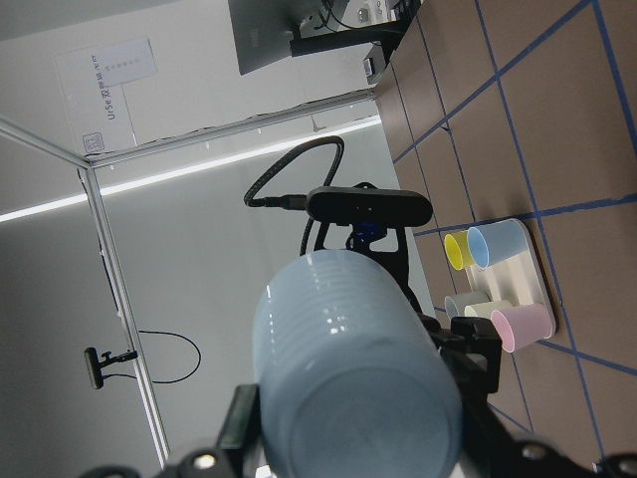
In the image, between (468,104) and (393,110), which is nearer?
(468,104)

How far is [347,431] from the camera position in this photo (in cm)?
12.9

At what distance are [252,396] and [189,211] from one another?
2470 millimetres

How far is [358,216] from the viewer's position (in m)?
0.313

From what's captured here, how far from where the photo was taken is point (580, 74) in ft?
1.902

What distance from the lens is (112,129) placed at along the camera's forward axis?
2567 mm

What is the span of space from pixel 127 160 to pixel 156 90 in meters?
1.327

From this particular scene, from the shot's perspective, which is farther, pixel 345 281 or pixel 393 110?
pixel 393 110

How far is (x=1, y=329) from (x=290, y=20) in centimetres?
230.4

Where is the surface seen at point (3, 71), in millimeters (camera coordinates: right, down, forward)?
(-1742, -923, 2523)

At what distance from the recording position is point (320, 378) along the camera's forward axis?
0.125 meters

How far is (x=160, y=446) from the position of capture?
137.7cm

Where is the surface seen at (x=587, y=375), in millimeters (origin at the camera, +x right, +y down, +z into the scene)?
(430, 220, 743)

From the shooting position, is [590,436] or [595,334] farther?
[590,436]

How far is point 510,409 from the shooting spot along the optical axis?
1.087 meters

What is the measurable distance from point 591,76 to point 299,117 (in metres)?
1.036

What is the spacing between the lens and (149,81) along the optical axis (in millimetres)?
2582

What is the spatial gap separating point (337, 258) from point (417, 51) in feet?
3.243

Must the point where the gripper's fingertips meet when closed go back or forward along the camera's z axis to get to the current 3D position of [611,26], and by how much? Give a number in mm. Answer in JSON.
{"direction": "forward", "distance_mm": 353}

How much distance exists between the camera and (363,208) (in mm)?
311

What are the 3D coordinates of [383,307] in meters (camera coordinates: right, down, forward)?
(0.020, 0.022, 0.150)

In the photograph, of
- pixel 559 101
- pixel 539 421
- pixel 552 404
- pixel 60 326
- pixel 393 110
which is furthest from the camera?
pixel 60 326

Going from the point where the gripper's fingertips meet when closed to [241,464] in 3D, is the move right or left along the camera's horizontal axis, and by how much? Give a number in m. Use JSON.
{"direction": "left", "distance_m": 0.032}

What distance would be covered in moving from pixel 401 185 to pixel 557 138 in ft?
2.579

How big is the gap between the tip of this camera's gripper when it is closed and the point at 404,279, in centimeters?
15.7

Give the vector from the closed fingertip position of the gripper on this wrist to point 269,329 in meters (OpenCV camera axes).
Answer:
(-0.030, -0.026, 0.001)

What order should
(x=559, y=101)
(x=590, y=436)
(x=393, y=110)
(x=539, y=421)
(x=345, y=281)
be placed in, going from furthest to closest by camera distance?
(x=393, y=110) > (x=539, y=421) > (x=590, y=436) > (x=559, y=101) > (x=345, y=281)
